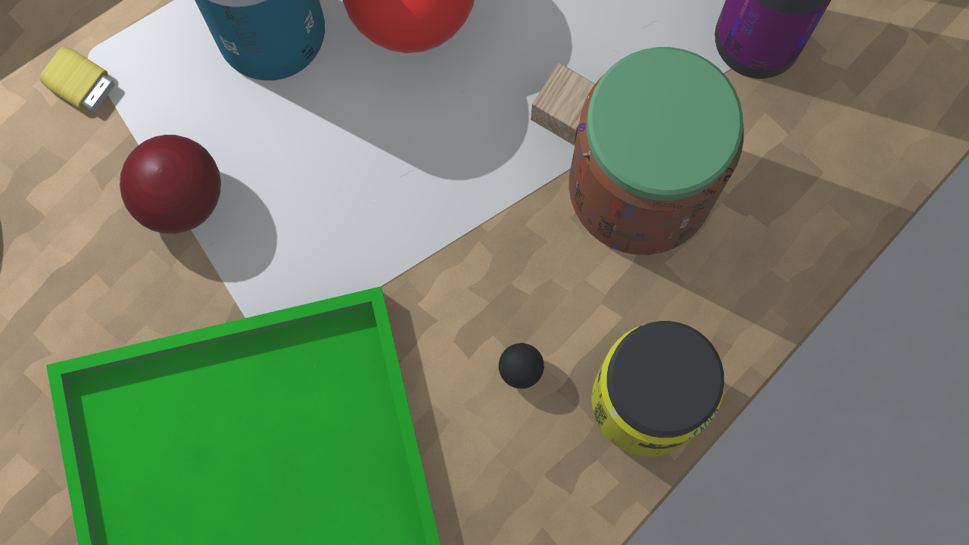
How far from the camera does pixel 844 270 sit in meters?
0.86

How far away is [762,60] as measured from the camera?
85.5 cm

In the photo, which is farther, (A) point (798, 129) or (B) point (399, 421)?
(A) point (798, 129)

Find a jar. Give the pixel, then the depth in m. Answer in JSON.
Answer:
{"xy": [658, 388], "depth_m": 0.748}

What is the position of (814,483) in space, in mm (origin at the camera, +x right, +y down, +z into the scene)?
(394, 251, 1753)

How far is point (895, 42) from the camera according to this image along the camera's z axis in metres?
0.89

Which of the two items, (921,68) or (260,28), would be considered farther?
(921,68)

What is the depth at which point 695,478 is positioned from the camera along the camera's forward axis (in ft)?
5.75

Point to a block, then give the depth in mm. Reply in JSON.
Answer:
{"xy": [562, 103], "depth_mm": 849}

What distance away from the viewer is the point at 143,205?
2.684 feet

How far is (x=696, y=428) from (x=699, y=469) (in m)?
1.02

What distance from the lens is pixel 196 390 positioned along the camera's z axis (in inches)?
33.14

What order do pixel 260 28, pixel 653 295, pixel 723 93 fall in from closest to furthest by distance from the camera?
pixel 723 93 < pixel 260 28 < pixel 653 295

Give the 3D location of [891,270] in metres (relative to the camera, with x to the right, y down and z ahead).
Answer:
(0.500, -0.002, 1.808)

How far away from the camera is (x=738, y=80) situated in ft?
2.90

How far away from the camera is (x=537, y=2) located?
35.21 inches

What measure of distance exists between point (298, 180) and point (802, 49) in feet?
1.00

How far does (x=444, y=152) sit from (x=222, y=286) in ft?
0.50

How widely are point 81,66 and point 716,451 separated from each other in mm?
1081
